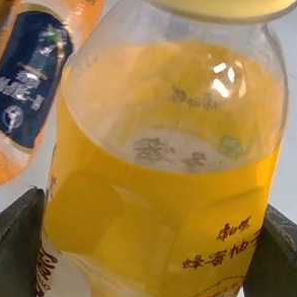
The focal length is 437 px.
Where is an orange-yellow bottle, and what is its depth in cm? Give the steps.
Position in the image: (161, 207)
Endpoints: (57, 130), (278, 158)
Apparent size = √((278 − 57)² + (158 − 130)²) = 223 px
True size ≈ 5.3 cm
Distance = focal length × true size / apparent size = 437 × 5.3 / 223 = 10.4 cm
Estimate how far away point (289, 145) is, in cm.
36.0
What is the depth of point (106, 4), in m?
0.40
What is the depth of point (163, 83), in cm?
9.0
